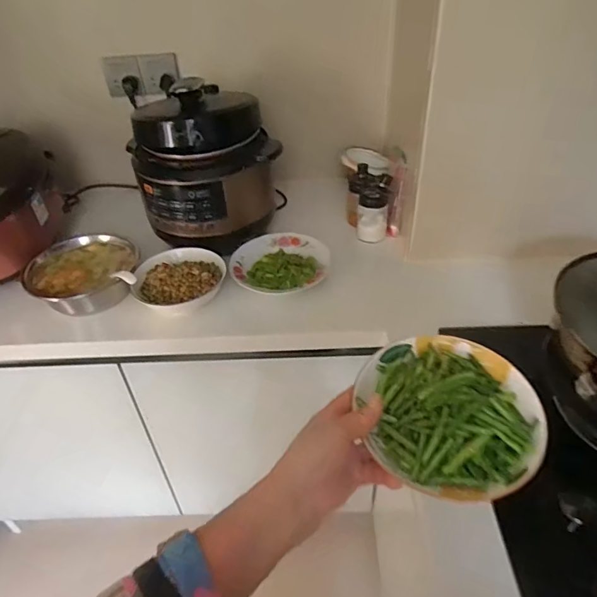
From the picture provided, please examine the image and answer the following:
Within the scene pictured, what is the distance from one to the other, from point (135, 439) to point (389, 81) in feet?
4.185

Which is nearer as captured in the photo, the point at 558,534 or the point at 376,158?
the point at 558,534

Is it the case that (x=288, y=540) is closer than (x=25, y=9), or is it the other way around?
(x=288, y=540)

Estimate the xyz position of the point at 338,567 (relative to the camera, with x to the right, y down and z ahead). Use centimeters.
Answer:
(10.4, 70.1, 123.5)

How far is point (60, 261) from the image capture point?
0.940 meters

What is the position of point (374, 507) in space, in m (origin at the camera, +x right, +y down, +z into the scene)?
(0.199, 0.547, 1.239)

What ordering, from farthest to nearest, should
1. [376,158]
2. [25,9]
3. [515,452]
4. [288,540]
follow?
1. [25,9]
2. [376,158]
3. [515,452]
4. [288,540]

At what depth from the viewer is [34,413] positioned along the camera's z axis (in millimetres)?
1337

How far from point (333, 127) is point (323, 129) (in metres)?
0.027

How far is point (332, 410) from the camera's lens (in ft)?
1.538

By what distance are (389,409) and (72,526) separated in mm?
1335

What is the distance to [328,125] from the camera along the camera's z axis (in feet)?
4.169

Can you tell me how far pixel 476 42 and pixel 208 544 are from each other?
2.985ft

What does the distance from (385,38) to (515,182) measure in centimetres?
43.9

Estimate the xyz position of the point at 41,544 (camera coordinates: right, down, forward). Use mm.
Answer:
(-746, 715, 1379)

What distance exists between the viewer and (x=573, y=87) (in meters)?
0.871

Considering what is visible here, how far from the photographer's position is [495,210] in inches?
39.48

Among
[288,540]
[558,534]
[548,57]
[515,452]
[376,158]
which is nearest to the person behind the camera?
[288,540]

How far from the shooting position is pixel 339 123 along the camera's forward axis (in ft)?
4.166

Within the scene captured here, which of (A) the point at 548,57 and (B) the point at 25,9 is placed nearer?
(A) the point at 548,57

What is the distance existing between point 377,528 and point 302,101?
44.52 inches

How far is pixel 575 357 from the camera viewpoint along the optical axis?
1.870 feet

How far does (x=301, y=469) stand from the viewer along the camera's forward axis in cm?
40.4
